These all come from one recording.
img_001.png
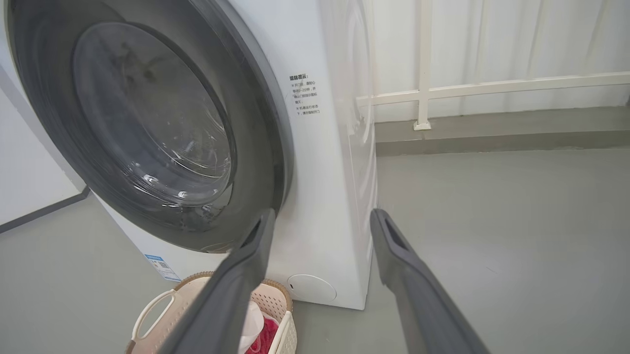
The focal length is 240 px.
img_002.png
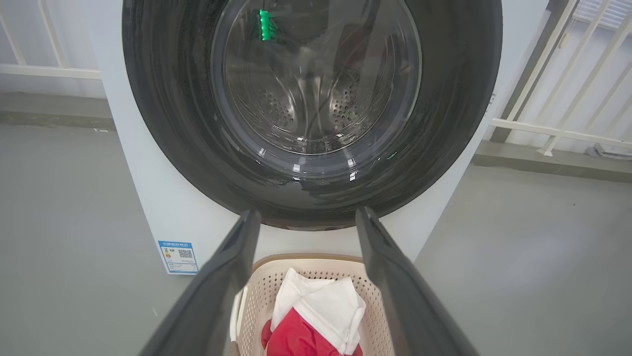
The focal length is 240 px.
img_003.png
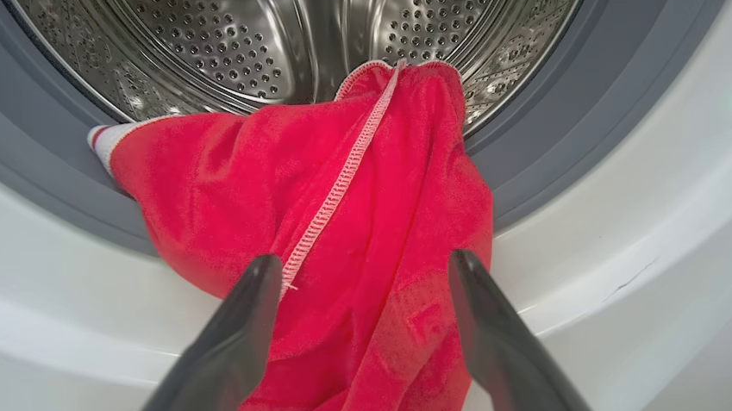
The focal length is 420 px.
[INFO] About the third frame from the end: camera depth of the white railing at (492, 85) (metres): 0.999
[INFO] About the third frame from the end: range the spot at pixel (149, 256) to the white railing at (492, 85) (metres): 1.410
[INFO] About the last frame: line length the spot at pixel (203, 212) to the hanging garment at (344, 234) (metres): 0.075
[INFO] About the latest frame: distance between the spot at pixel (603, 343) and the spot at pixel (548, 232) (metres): 0.084
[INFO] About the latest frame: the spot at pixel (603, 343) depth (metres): 0.244
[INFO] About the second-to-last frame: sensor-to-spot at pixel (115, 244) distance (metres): 0.566
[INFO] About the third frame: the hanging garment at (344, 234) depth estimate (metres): 0.201
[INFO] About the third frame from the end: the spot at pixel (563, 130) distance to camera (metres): 0.900
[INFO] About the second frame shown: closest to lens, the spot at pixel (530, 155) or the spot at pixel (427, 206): spot at pixel (427, 206)
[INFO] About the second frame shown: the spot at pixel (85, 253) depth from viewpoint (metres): 0.532
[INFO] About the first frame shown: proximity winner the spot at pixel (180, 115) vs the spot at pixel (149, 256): spot at pixel (180, 115)
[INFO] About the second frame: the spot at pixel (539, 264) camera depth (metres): 0.842
